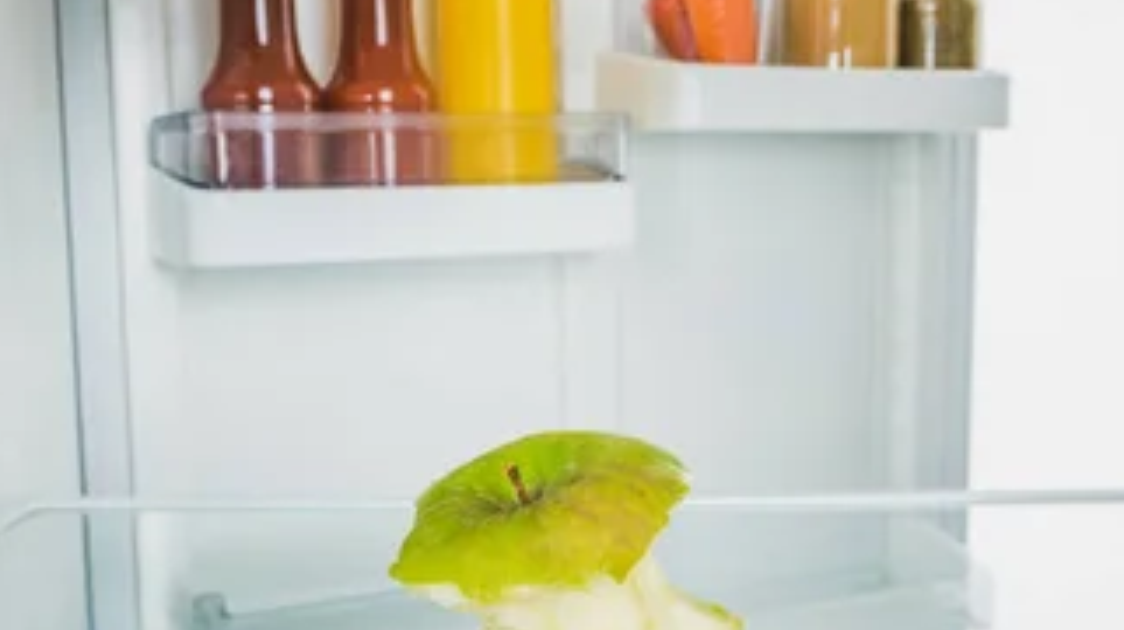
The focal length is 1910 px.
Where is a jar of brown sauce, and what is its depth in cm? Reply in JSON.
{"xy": [257, 50], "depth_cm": 110.6}
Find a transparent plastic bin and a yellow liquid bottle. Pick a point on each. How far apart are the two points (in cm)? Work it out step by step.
Transparent plastic bin: pixel (393, 138), depth: about 108.7 cm
Yellow liquid bottle: pixel (498, 36), depth: about 116.1 cm
Offset in the image plane: about 9.0 cm
Depth offset = 116.1 - 108.7 = 7.4 cm
Distance = sqrt(offset in the image plane^2 + depth offset^2) = sqrt(9.0^2 + 7.4^2) = 11.7 cm
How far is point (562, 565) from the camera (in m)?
0.642
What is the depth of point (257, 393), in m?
1.230
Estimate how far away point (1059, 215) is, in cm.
136.2
